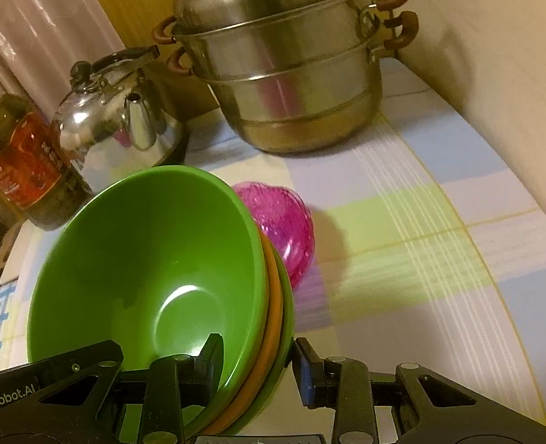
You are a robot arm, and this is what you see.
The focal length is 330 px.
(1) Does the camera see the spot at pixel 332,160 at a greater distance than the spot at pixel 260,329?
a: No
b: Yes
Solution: b
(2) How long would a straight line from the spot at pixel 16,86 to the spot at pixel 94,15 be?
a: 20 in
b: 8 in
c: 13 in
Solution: a
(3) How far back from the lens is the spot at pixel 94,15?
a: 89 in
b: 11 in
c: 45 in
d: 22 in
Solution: c
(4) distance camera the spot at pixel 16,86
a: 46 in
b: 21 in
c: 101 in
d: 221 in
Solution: a
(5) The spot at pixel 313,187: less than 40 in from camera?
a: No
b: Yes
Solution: b
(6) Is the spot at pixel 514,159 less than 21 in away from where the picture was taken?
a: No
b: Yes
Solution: b
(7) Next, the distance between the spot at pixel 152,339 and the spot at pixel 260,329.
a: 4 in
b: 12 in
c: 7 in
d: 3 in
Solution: a
